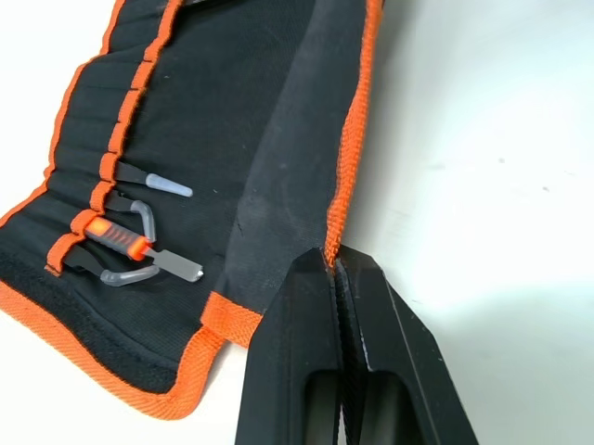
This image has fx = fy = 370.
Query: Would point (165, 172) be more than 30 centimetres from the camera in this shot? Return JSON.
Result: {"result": false}
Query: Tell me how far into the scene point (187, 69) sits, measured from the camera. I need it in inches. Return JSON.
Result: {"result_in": 6.5}
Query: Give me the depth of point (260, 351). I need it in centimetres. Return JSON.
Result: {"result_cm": 6.3}
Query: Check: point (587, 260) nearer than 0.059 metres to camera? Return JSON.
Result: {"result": false}
